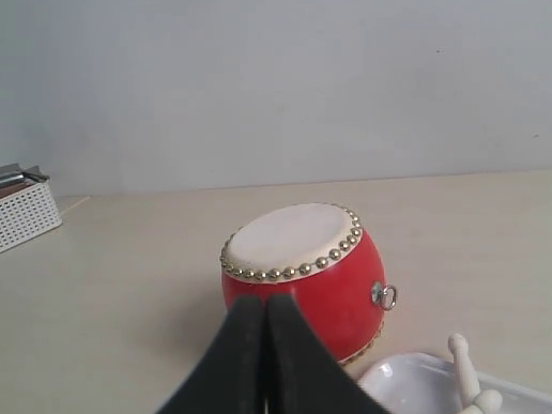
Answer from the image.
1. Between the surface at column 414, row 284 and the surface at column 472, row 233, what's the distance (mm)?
100 mm
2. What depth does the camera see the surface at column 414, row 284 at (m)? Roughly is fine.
0.50 m
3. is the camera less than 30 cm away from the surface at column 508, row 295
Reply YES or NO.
NO
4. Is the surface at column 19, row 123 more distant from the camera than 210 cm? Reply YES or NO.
NO
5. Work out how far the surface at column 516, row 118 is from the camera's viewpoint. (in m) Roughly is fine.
0.61 m
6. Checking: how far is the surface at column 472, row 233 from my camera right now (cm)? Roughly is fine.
55 cm
